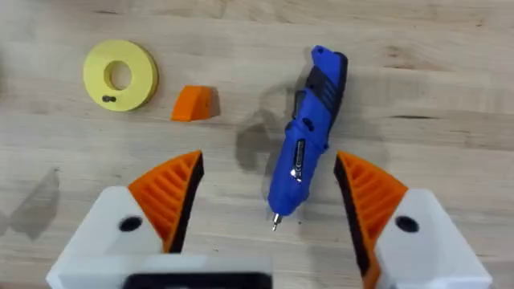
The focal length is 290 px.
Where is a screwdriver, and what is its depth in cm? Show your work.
Location: (310, 131)
Opposite edges: (282, 218), (332, 51)
Span in pixels = √((332 - 282)² + (218 - 51)²) = 174 px
Actual span ≈ 20.5 cm
Distance from the camera = focal length · actual span / span in pixels = 290 · 20.5 / 174 = 34.2 cm
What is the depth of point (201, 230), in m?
0.403
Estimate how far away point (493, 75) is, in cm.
35.9
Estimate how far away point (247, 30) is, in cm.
36.8
